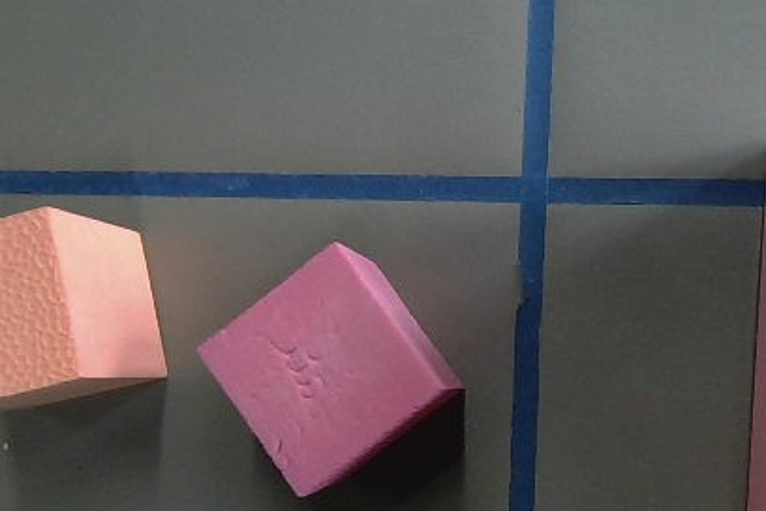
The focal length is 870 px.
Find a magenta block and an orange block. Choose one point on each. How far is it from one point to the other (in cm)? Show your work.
Magenta block: pixel (327, 365), depth ≈ 28.7 cm
Orange block: pixel (27, 307), depth ≈ 29.5 cm
Offset in the image plane ≈ 10.5 cm
Depth offset = 29.5 - 28.7 = 0.8 cm
Total distance = sqrt(offset in the image plane^2 + depth offset^2) = sqrt(10.5^2 + 0.8^2) = 10.5 cm
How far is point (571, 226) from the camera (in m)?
0.336
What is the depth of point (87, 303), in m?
0.305
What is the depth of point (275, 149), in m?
0.349
